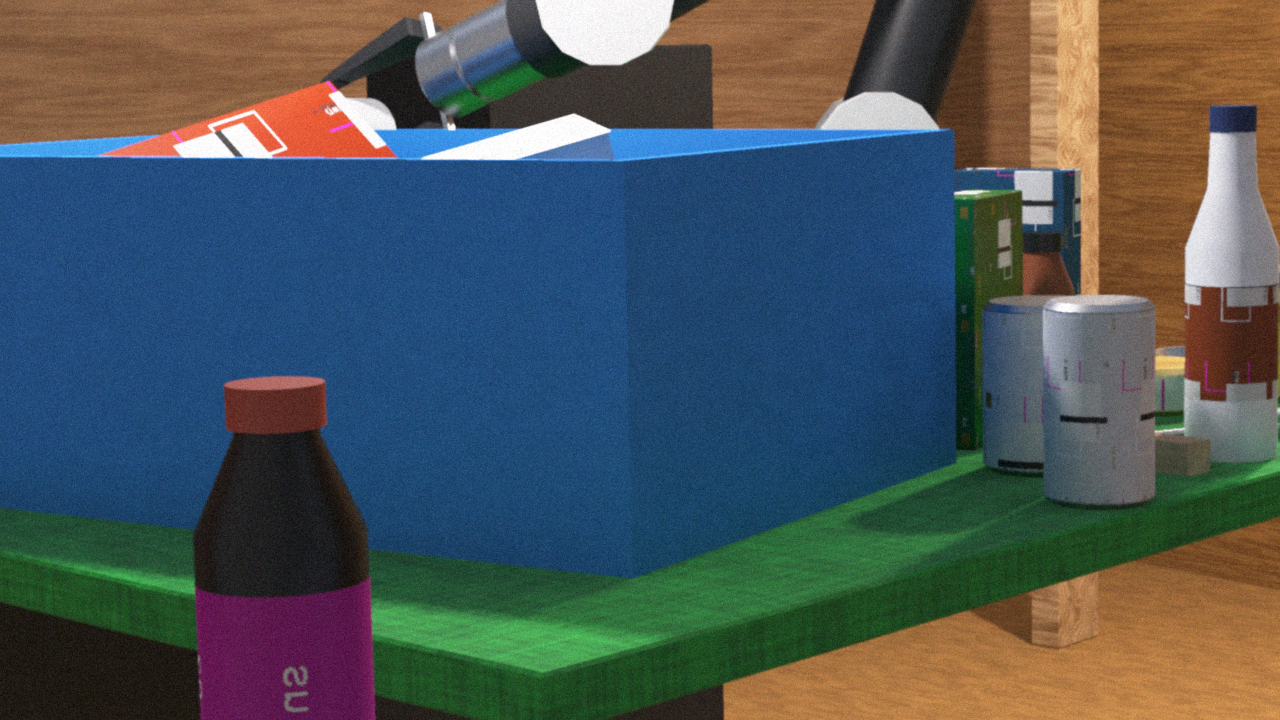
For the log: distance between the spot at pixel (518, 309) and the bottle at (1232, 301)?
Roughly 0.53 m.

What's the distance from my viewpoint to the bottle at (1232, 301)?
Roughly 1.62 m.

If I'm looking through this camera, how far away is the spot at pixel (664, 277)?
1.34 m, roughly.

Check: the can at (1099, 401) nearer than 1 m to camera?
No.

